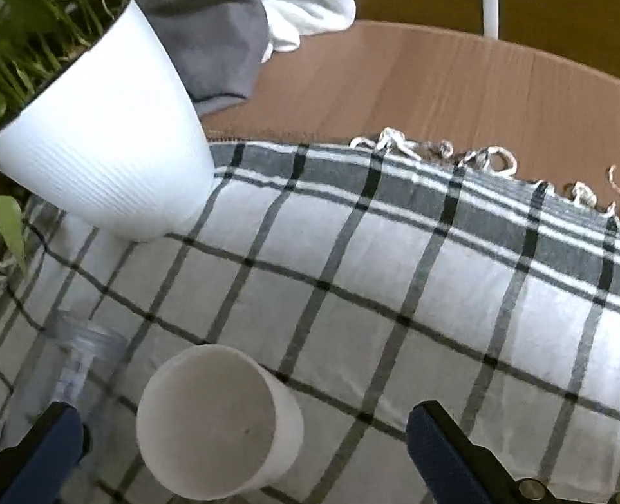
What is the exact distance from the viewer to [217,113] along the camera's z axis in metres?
0.36

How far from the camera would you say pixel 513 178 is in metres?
0.24

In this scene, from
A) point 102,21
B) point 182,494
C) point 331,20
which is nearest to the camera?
point 182,494

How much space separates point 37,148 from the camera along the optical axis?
0.17 metres

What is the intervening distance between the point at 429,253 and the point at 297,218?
91mm

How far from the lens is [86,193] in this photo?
0.22 m

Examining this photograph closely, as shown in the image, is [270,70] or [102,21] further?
[270,70]

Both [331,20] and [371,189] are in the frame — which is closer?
[371,189]

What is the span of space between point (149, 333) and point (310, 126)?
206 mm

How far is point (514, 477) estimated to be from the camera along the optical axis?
162 millimetres

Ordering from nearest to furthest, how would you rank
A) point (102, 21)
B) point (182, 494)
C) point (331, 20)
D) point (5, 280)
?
point (182, 494) → point (102, 21) → point (5, 280) → point (331, 20)

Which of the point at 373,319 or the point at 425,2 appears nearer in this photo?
the point at 373,319

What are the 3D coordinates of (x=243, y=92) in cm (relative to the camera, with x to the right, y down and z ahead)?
(-5.7, -14.9, 34.5)

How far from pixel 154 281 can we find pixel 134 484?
0.478 ft

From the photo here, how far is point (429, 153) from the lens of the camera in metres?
0.27

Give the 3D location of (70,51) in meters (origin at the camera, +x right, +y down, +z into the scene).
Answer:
(-0.141, -0.130, 0.190)

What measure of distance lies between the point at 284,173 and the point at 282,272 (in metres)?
0.08

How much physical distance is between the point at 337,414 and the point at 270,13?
364 mm

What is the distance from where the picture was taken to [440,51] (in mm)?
330

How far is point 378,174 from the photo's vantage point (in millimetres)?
262

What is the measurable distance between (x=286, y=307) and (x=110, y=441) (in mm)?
152

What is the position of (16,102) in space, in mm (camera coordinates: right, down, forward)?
(-162, -92, 169)

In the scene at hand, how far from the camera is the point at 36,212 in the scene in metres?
0.33
